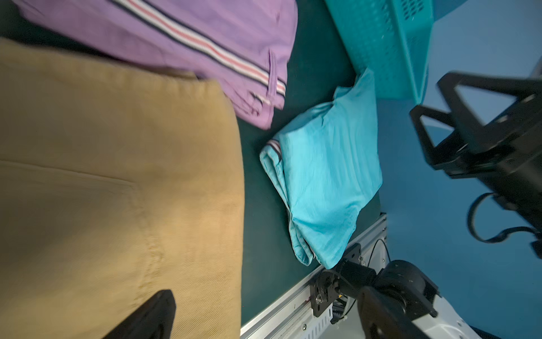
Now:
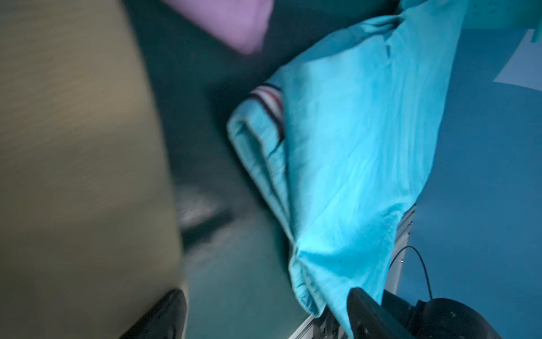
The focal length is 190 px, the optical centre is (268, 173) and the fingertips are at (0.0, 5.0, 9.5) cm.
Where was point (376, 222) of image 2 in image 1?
[341, 211]
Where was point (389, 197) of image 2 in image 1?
[347, 196]
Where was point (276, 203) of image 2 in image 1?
[280, 189]
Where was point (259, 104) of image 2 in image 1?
[271, 146]
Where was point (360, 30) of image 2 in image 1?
[312, 112]
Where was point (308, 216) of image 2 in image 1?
[294, 194]
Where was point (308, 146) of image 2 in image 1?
[291, 161]
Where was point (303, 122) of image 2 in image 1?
[288, 152]
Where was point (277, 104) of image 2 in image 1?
[278, 146]
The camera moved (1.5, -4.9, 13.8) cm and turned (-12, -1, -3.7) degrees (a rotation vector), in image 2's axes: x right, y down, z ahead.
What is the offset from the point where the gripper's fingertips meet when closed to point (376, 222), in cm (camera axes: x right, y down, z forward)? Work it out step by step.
In image 1: (341, 211)
Lens distortion: small
Corrected for the turn = (341, 211) rotated by (12, 1, 3.7) degrees = (342, 175)
Parallax in y = 175 − 222 = -47 px
Pixels from centre = 175 − 173 = 2 px
Depth = (focal length × move down − pixels from centre × move ahead) ÷ parallax = (190 × (-4.9) − 2 × 13.8) ÷ (-47) = (-931 − 27.6) ÷ (-47) = -958.6 ÷ (-47) = 20.4 cm
Right of the camera ≈ 11.6 cm
Down from the camera ≈ 4.9 cm
From the fingertips = (right, down, depth) − fingertips = (11.6, 4.9, 20.4) − (0.0, 5.0, 9.5) = (11.6, -0.1, 10.9) cm
If I closed now, would that point be between the fingertips? no
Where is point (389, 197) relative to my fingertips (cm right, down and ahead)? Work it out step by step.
In image 1: (347, 196)
Lens distortion: small
Corrected for the turn = (347, 196) rotated by (12, 1, 3.7) degrees = (350, 161)
Parallax in x = 350 − 389 = -39 px
Pixels from centre = 350 − 268 = 82 px
Depth = (focal length × move right − pixels from centre × move ahead) ÷ parallax = (190 × 1.5 − 82 × 13.8) ÷ (-39) = (285 − 1131.6) ÷ (-39) = -846.6 ÷ (-39) = 21.7 cm
Right of the camera ≈ 13.8 cm
Down from the camera ≈ 2.5 cm
From the fingertips = (right, down, depth) − fingertips = (13.8, 2.5, 21.7) − (0.0, 5.0, 9.5) = (13.8, -2.5, 12.2) cm
If I closed now, would that point be between the fingertips? no
